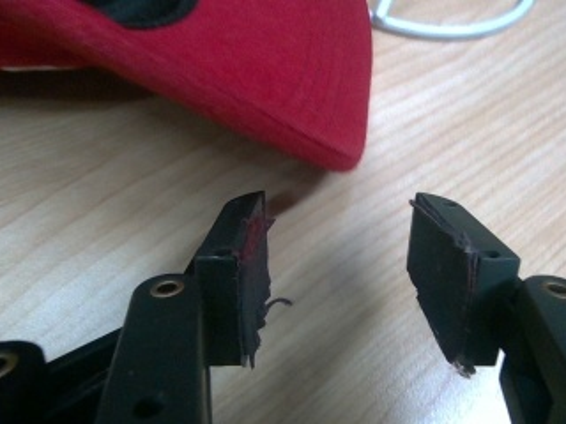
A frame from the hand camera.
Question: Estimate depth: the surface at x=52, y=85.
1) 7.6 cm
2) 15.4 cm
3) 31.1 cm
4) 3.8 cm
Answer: 2

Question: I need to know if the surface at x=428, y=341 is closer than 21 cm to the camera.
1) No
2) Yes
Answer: 2

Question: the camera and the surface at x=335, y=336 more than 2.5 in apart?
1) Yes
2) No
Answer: 1

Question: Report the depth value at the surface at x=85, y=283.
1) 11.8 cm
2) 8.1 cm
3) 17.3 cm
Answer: 1

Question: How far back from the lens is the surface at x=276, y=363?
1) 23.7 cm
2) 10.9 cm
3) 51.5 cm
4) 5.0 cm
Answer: 2

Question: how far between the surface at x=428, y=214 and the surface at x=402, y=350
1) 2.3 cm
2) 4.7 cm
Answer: 2

